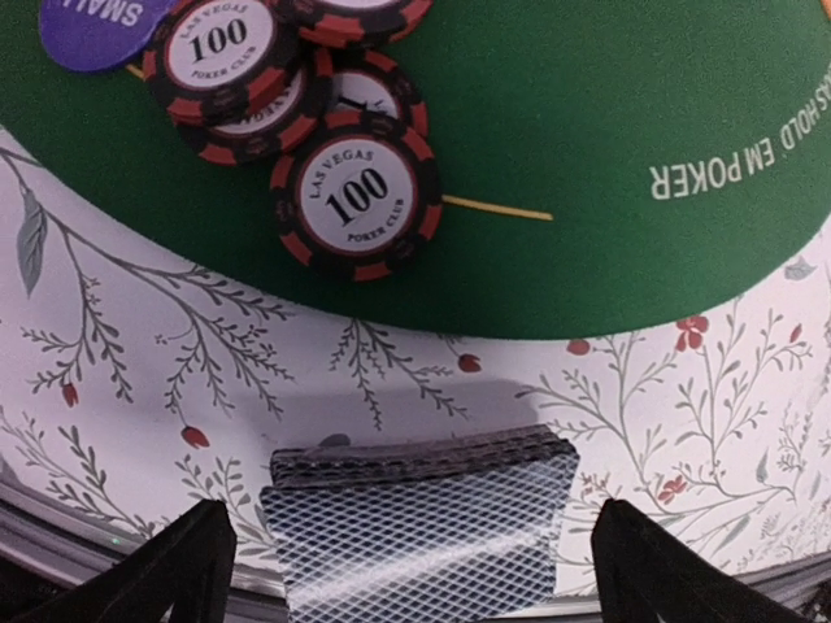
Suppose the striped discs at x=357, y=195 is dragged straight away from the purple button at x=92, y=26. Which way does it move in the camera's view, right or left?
right
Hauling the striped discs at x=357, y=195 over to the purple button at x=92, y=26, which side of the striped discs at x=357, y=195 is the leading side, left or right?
left
